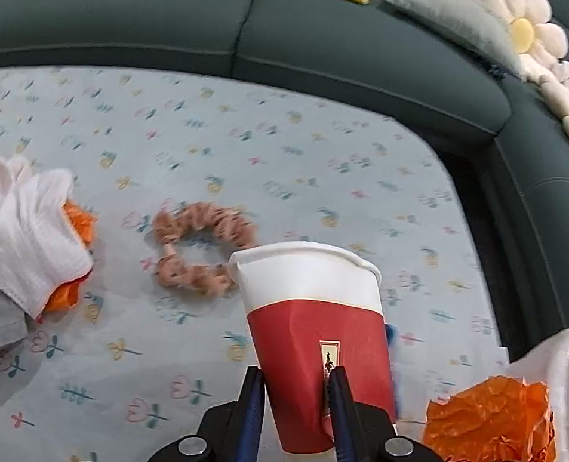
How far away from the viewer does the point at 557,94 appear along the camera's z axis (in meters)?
0.799

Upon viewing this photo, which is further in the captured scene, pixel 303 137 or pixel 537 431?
pixel 303 137

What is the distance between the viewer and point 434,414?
0.509 ft

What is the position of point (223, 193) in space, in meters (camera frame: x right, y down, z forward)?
(-0.049, -0.031, 0.291)

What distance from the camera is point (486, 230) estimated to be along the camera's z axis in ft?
3.450

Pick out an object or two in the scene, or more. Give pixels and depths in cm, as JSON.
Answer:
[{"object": "dark teal sofa", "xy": [233, 30], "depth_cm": 68.8}, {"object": "flowered tablecloth", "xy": [55, 430], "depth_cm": 15.7}, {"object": "pink scrunchie", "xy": [199, 251], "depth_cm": 25.4}]

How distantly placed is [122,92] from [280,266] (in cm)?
32.7

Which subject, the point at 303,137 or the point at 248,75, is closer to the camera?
the point at 303,137

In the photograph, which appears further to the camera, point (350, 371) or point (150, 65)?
point (150, 65)

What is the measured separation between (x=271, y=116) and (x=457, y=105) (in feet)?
2.072

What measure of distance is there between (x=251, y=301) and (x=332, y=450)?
0.055 metres

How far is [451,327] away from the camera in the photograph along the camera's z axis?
0.880ft

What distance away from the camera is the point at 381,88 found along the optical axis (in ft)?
2.516

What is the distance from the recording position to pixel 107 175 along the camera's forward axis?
0.904ft

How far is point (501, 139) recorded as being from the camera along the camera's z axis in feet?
2.670

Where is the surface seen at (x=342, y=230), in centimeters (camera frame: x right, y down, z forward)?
(4.7, -0.1, 29.9)

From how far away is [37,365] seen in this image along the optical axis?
6.94 inches

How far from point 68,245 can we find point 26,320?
6.3 centimetres
